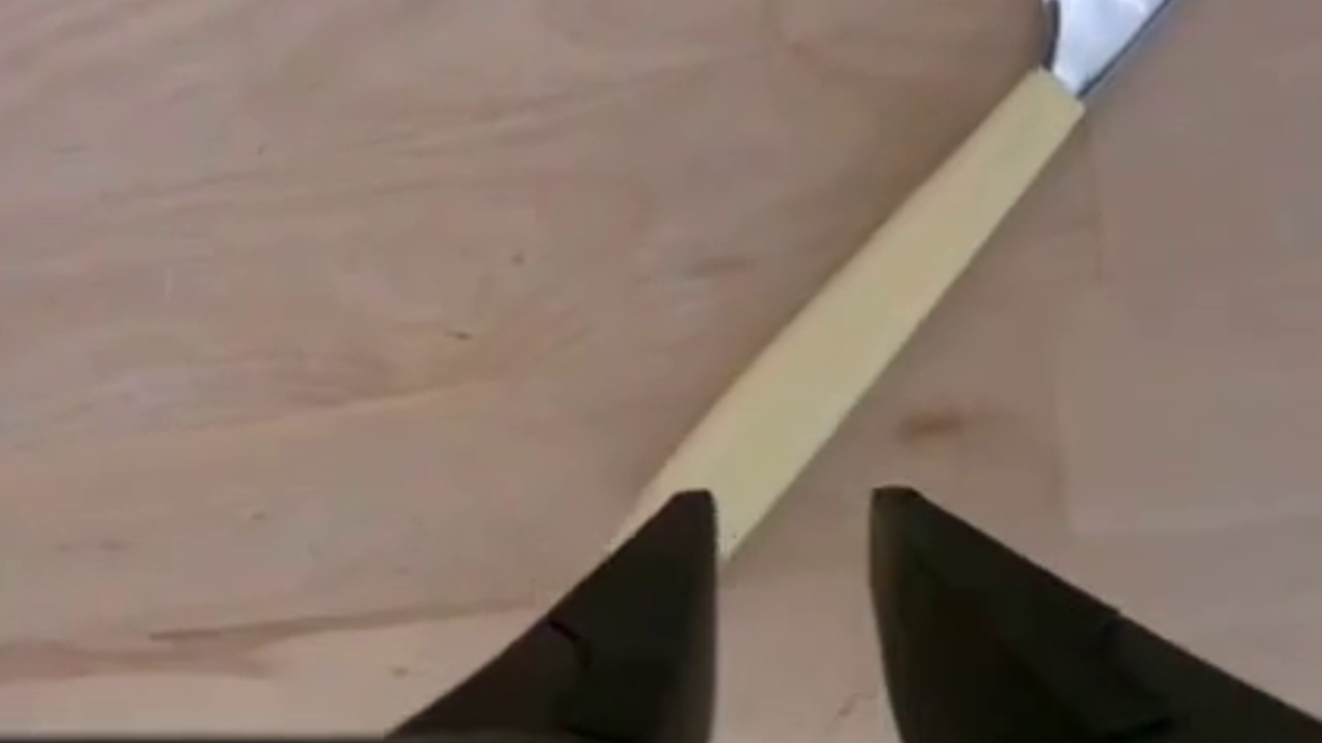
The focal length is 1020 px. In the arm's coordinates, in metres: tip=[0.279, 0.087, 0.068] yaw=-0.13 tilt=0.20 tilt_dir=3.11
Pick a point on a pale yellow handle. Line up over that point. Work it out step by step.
Pale yellow handle: pixel (782, 410)
Going straight down, the gripper lands at: (835, 316)
Offset right in the image ≈ -0.009 m
Offset up in the image ≈ -0.017 m
Image right, in the arm's axes = (cos(yaw), sin(yaw)) = (cos(-0.13), sin(-0.13)) = (0.992, -0.130)
Image up, in the arm's axes = (-sin(yaw), cos(yaw)) = (0.130, 0.992)
Move = offset right × image right + offset up × image up = -0.009 × (0.992, -0.130) + (-0.017) × (0.130, 0.992) = (-0.011, -0.016) m
Target = tip + move = (0.279, 0.087) + (-0.011, -0.016) = (0.268, 0.071) m
Distance to move = √((-0.011)² + (-0.016)²) = 0.019 m
Lined up before moving (within 0.02 m)? 0.019 < 0.02, so yes
